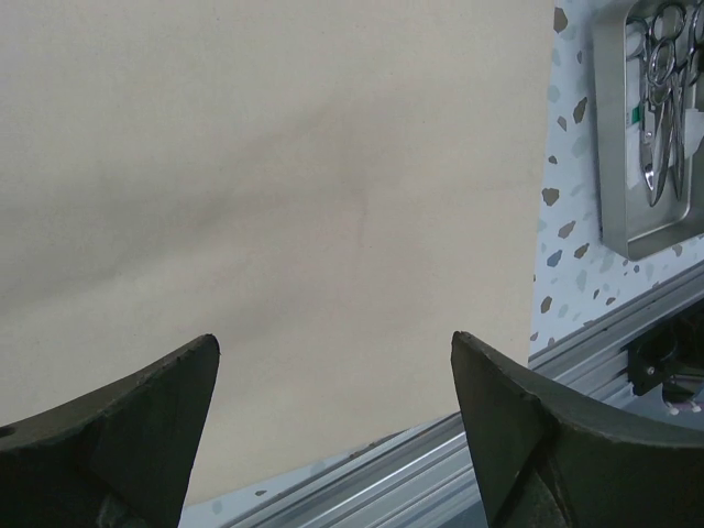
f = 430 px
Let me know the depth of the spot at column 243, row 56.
approximately 8.9 inches
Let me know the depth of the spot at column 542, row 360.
approximately 15.7 inches
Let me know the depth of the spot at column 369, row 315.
approximately 11.9 inches
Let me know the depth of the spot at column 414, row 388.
approximately 13.3 inches
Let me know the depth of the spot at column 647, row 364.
approximately 17.8 inches
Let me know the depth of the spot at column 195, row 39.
approximately 8.5 inches
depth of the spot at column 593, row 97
approximately 13.2 inches
